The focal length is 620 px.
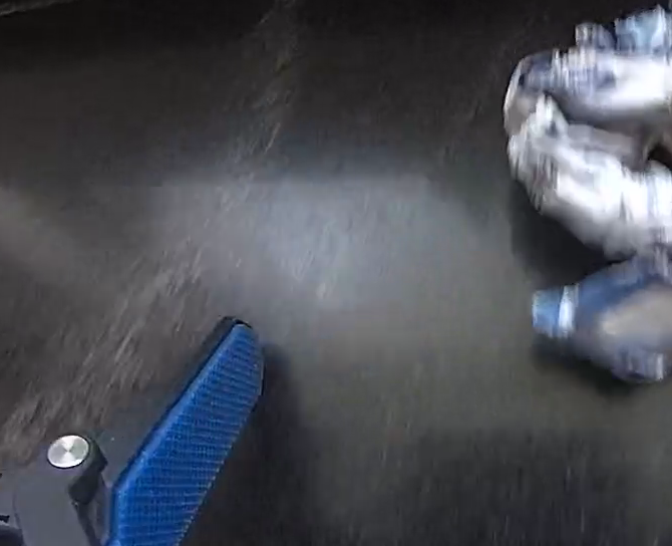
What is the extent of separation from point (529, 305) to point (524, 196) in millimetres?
24

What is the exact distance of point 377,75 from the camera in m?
0.15

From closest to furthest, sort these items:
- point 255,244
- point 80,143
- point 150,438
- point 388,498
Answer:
point 150,438 → point 388,498 → point 255,244 → point 80,143

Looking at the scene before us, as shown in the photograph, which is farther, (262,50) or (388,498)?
(262,50)

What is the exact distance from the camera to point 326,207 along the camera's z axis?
0.14 meters

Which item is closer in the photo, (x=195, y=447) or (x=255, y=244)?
(x=195, y=447)

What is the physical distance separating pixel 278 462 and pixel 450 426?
0.04m

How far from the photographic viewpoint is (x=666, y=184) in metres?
0.09

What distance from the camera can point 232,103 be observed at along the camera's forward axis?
0.15 metres

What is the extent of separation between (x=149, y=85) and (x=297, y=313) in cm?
8.2

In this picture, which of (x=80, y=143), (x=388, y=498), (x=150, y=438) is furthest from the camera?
(x=80, y=143)

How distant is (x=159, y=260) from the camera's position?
14.4 centimetres

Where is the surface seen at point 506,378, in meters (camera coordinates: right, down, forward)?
(0.032, 0.021, 0.115)

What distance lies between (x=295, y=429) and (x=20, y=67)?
0.501 feet

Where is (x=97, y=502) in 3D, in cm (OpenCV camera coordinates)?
(-3.5, 3.3, 7.8)

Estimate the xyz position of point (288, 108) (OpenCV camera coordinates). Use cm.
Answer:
(-1.3, -4.0, 14.9)

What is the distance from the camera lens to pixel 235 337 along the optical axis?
11.6cm

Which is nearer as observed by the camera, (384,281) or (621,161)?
(621,161)

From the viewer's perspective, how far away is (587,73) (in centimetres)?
9.4

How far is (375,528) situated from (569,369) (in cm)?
4.9

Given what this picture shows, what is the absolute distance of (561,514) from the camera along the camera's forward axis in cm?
10.4

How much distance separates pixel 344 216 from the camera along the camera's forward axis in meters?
0.14

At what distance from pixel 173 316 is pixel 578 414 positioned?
0.289 ft
